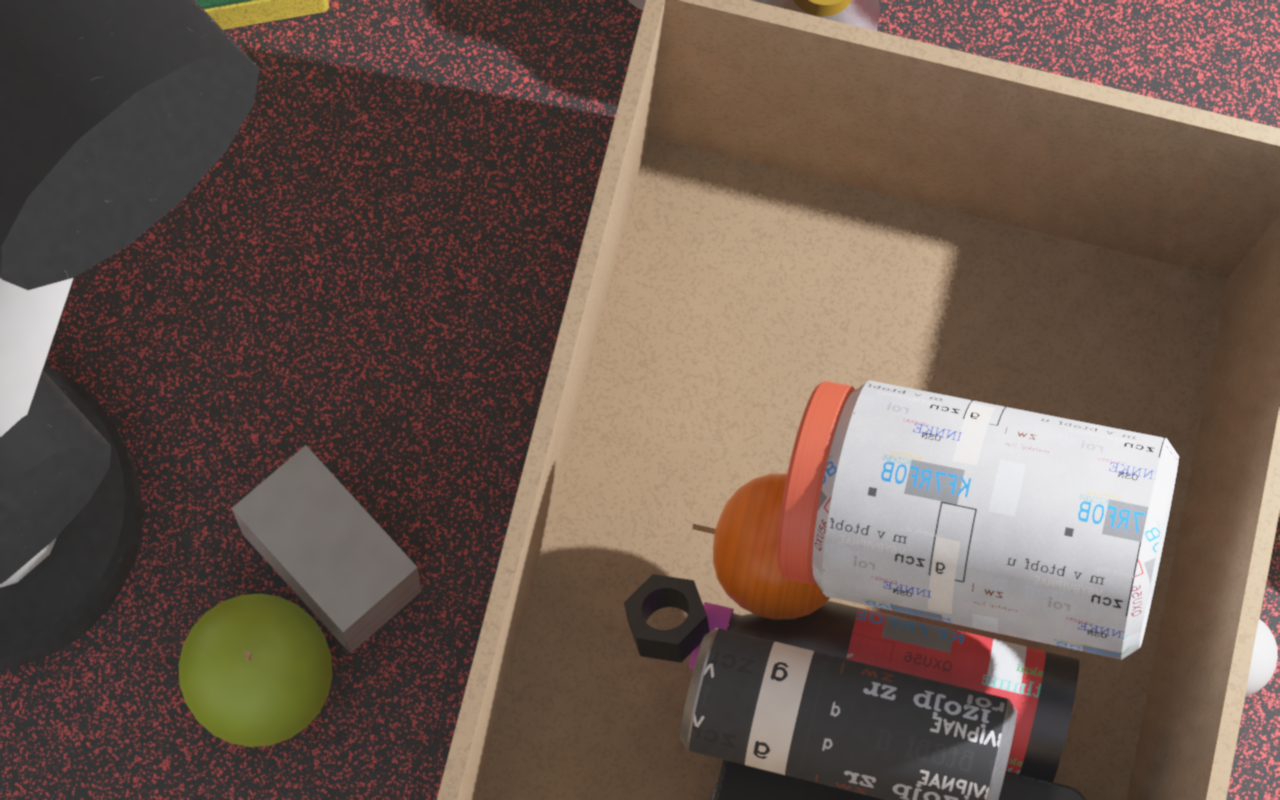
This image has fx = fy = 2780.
Find the distance between the nut at (661, 598) and the camera. In cm, please. A rough figure will do. Write numbers in words.
Answer: One hundred twenty-one centimetres.
Work out how far the can at (844, 722) is from the camera's viewpoint. In cm, please. A rough figure will do. Write numbers in words.
Answer: One hundred fourteen centimetres.
Please report how much more distance separates the camera from the spot at (1190, 546) than from the spot at (196, 82). In cm, please. A rough figure will do. Write numbers in words.
Answer: Thirty-seven centimetres.
What's the distance from my viewpoint to the block at (328, 549) (cm)? A rough figure will do. Write numbers in words.
Answer: One hundred twenty-two centimetres.
What depth does the camera see the jar at (977, 515) at (cm)? A rough figure will do. Write numbers in words.
Answer: One hundred eight centimetres.
In the actual world, the nut at (661, 598) is how far from the block at (328, 549) (cm)? A rough figure will do. Write numbers in words.
Answer: Fifteen centimetres.
depth from camera for the spot at (553, 304)
In cm, please. A rough figure will do. Write numbers in words.
Answer: One hundred thirty-one centimetres.
I want to know how far the jar at (977, 515) is from the can at (844, 722). In cm, please. A rough figure will do. Write numbers in words.
Answer: Twelve centimetres.
